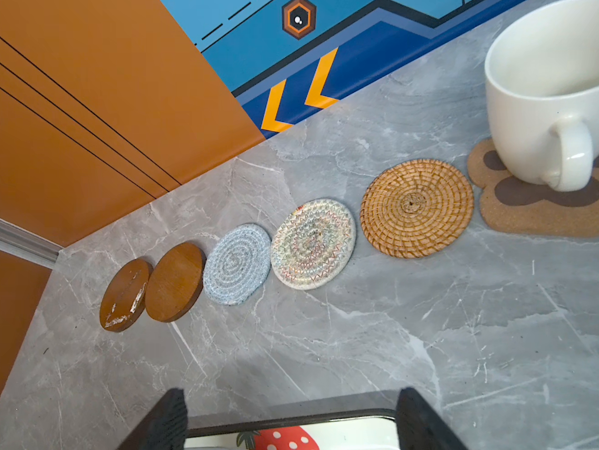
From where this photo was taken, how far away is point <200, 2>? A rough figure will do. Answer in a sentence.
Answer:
Its depth is about 0.37 m.
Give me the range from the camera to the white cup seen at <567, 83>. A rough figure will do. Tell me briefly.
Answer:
Roughly 0.24 m.
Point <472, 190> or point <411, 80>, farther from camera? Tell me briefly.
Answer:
Probably point <411, 80>.
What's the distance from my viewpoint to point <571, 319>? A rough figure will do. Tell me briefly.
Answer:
Around 0.21 m.
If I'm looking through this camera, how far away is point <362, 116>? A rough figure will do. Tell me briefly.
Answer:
Depth: 0.41 m.
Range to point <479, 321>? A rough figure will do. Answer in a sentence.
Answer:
I'd say 0.24 m.
